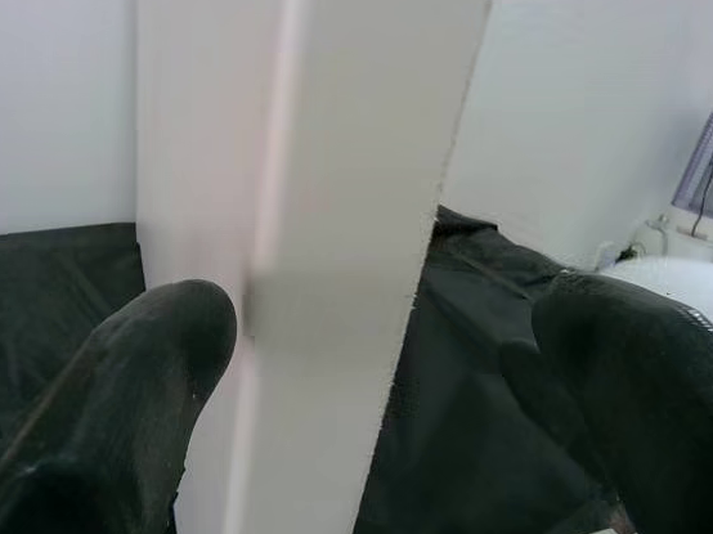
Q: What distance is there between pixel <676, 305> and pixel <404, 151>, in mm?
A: About 52 mm apart.
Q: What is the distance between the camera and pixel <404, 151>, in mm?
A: Estimated at 100 mm.
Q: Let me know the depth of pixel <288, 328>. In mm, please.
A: Around 108 mm.
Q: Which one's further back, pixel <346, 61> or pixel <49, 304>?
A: That's pixel <49, 304>.
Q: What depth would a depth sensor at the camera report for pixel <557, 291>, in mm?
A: Roughly 93 mm from the viewpoint.
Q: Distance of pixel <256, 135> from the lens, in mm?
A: Roughly 98 mm from the viewpoint.
